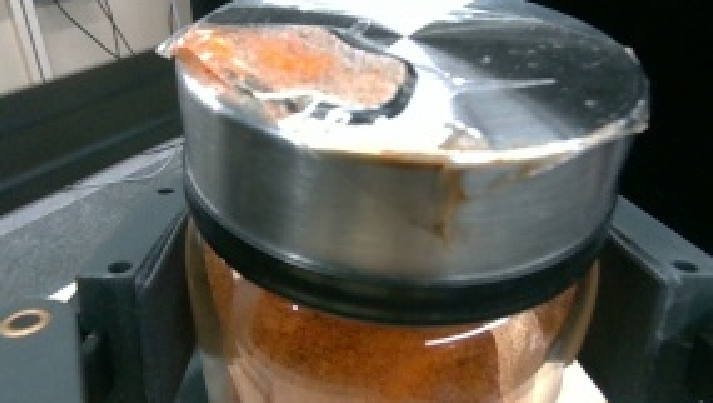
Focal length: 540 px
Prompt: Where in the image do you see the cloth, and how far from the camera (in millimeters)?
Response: Not visible

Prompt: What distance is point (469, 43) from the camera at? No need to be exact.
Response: 70 millimetres

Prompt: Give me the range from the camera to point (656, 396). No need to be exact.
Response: 79 millimetres

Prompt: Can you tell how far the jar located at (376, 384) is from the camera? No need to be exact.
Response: 64 millimetres

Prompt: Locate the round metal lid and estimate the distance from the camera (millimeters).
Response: (401, 133), 51 millimetres

